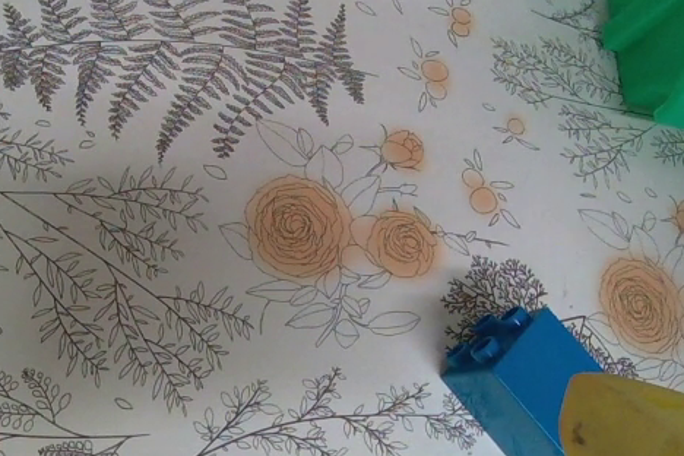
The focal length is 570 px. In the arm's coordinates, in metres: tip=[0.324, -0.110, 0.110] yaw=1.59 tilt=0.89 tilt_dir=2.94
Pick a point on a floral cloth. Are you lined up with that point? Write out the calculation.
Floral cloth: pixel (158, 67)
Spot straight below the gripper: (199, 425)
Gap right in the picture ≈ -0.021 m
Gap up in the picture ≈ 0.127 m
Picture right, in the arm's axes = (cos(yaw), sin(yaw)) = (cos(1.59), sin(1.59)) = (-0.019, 1.000)
Picture up, in the arm's axes = (-sin(yaw), cos(yaw)) = (-1.000, -0.019)
Move = gap right * picture right + gap up * picture up = -0.021 * (-0.019, 1.000) + 0.127 * (-1.000, -0.019) = (-0.127, -0.023) m
Goal = tip + move = (0.324, -0.110) + (-0.127, -0.023) = (0.197, -0.133) m
Length of the move = sqrt((-0.127)^2 + (-0.023)^2) = 0.129 m
Lined up (within 0.02 m)? 0.129 >= 0.02, so no
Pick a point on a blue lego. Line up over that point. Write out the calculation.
Blue lego: pixel (519, 382)
Spot straight below the gripper: (199, 425)
Gap right in the picture ≈ 0.093 m
Gap up in the picture ≈ 0.010 m
Picture right, in the arm's axes = (cos(yaw), sin(yaw)) = (cos(1.59), sin(1.59)) = (-0.019, 1.000)
Picture up, in the arm's axes = (-sin(yaw), cos(yaw)) = (-1.000, -0.019)
Move = gap right * picture right + gap up * picture up = 0.093 * (-0.019, 1.000) + 0.010 * (-1.000, -0.019) = (-0.012, 0.093) m
Goal = tip + move = (0.324, -0.110) + (-0.012, 0.093) = (0.312, -0.017) m
Length of the move = sqrt((-0.012)^2 + 0.093^2) = 0.094 m
Lined up already (within 0.02 m)? 0.094 >= 0.02, so no
